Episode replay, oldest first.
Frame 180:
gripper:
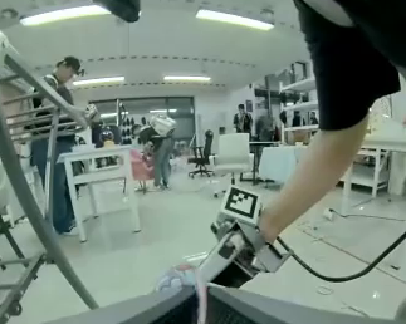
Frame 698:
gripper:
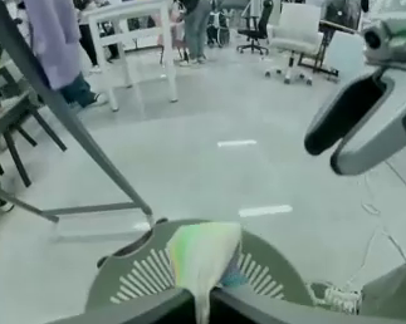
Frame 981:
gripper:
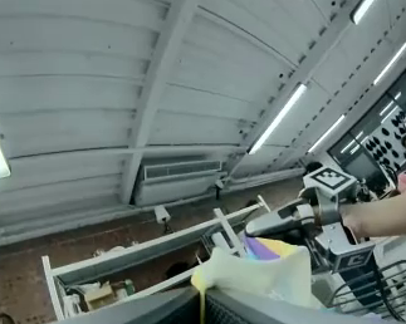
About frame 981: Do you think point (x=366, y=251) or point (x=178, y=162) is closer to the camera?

Point (x=366, y=251).

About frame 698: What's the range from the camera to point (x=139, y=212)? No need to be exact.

0.7 m.

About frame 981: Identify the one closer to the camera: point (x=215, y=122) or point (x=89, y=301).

Point (x=89, y=301).

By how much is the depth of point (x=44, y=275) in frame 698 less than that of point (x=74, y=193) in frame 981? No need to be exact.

1.6 m.

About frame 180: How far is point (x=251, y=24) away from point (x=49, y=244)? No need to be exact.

3.3 m.

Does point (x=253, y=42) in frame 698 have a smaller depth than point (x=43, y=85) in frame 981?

No.

